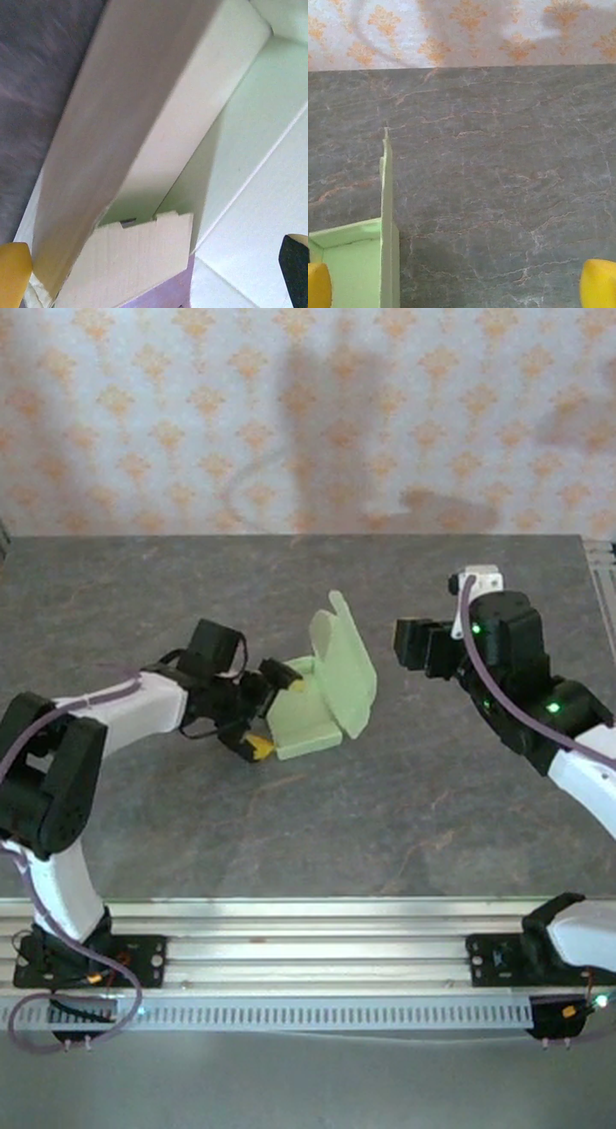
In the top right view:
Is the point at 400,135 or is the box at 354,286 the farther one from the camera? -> point at 400,135
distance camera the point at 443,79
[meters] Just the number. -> 0.571
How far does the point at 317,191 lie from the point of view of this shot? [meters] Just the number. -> 0.474
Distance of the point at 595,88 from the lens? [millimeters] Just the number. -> 498
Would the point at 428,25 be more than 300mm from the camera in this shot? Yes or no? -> yes
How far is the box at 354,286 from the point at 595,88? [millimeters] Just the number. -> 430
